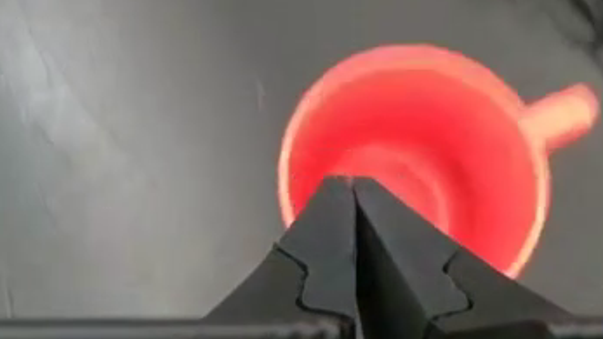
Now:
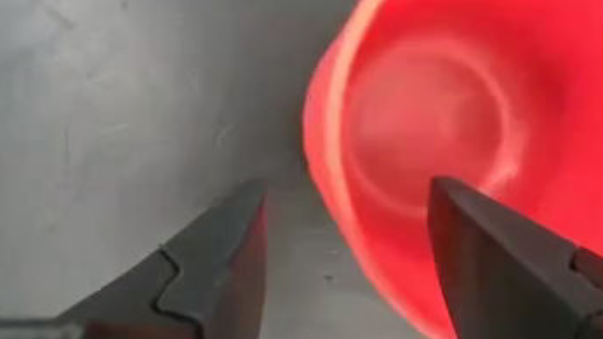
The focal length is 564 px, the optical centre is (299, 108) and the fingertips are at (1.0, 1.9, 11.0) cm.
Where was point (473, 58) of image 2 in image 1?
[401, 157]
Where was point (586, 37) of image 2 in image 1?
[459, 135]
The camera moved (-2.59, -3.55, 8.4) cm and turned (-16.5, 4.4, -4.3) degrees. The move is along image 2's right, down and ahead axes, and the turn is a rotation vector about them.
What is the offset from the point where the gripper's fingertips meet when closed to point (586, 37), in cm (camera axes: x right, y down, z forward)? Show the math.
Same point in image 1: (459, 135)
Lens distortion: small
Without the rotation = (459, 135) rotated by (16.5, -4.4, 4.3) degrees = (420, -18)
Shift in x = 420 - 586 = -166 px
Pixels from centre = 420 - 299 = 121 px
Depth = (focal length · move right - pixels from centre · move ahead) / shift = (564 · (-2.59) - 121 · 8.4) / (-166) = (-1460.76 - 1016.4) / (-166) = -2477.16 / (-166) = 14.9 cm
Right of the camera = (x - centre x) · depth / focal length = (586 - 299) · 14.9 / 564 = 7.6 cm
Down from the camera = (y - centre y) · depth / focal length = (37 - 108) · 14.9 / 564 = -1.9 cm
From the fingertips = (right, down, depth) - fingertips = (7.6, -1.9, 14.9) - (1.0, 1.9, 11.0) = (6.6, -3.8, 3.9) cm
Between the fingers? no
